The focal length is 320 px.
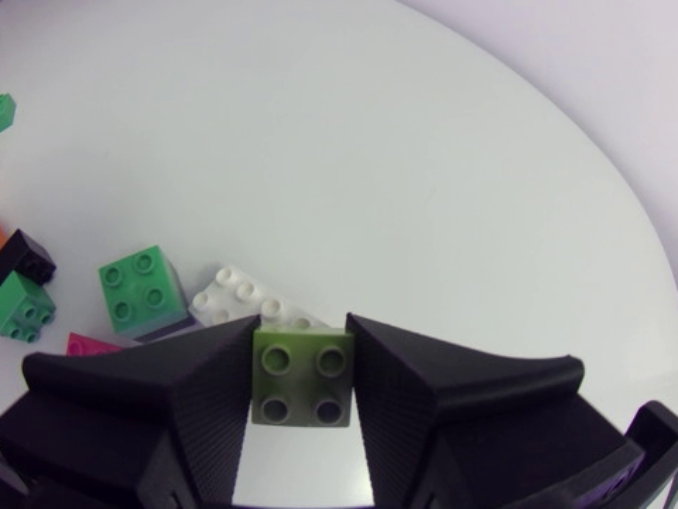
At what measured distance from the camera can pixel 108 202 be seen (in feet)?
0.520

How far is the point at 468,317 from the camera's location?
0.628ft

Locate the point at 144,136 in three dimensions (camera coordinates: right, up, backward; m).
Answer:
(-0.131, 0.080, -0.180)

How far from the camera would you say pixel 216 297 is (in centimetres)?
13.1

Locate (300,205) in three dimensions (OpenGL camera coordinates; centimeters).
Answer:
(-2.3, 2.9, -18.9)

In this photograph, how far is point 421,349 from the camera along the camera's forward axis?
0.221 feet

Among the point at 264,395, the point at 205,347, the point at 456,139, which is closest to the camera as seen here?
the point at 205,347

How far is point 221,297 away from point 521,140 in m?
0.312

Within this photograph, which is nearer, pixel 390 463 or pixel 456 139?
pixel 390 463

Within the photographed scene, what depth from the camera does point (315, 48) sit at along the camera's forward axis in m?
0.250

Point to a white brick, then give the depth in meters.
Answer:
(246, 299), 0.132 meters

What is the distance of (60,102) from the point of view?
0.559 feet

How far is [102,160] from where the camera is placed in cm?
16.6

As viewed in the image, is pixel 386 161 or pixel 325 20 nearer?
pixel 386 161

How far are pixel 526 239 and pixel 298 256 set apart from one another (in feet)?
0.596

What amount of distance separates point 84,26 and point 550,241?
0.537 metres

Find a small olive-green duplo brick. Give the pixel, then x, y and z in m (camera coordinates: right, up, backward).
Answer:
(307, 386), at (-0.010, -0.043, -0.098)

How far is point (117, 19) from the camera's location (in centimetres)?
22.0

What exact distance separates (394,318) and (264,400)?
10.3cm
